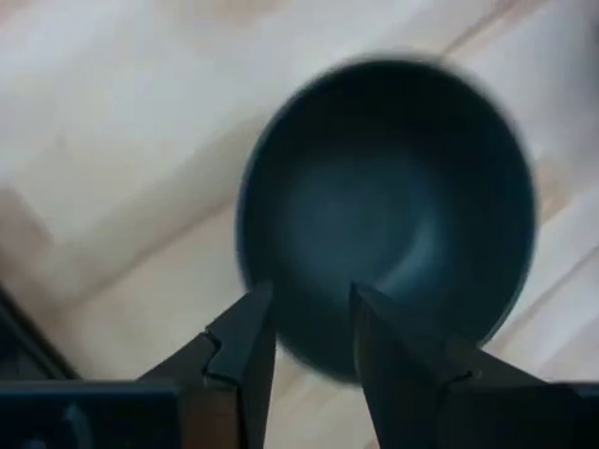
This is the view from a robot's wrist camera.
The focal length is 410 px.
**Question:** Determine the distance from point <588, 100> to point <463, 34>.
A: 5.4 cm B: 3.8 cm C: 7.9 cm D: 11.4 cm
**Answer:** D

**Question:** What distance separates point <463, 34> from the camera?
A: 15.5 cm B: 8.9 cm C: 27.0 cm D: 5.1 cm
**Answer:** C

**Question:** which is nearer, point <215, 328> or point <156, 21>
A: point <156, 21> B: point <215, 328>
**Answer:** B

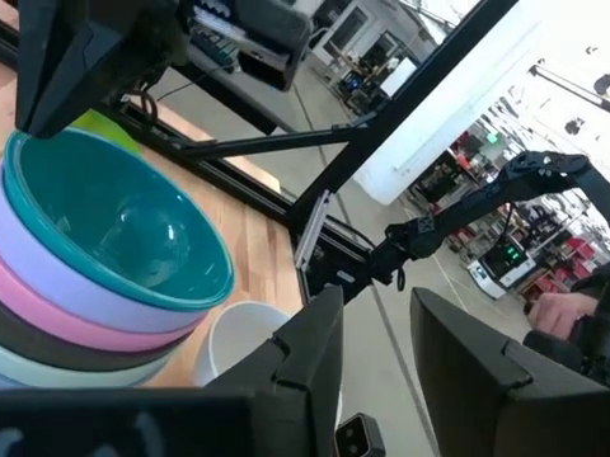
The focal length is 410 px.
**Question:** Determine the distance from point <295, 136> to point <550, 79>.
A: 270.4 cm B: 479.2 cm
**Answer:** B

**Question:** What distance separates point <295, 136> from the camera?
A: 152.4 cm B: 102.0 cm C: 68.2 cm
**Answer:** C

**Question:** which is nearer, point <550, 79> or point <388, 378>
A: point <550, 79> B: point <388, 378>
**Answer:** B

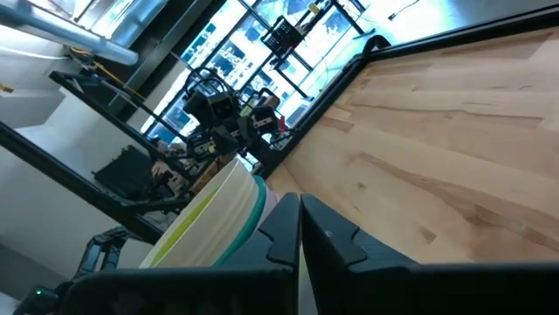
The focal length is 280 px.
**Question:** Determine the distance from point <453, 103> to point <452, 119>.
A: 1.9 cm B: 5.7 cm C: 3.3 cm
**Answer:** C

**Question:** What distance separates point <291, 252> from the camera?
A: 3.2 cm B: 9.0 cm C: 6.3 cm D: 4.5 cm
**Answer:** C

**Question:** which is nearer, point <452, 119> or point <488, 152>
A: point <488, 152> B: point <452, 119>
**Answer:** A

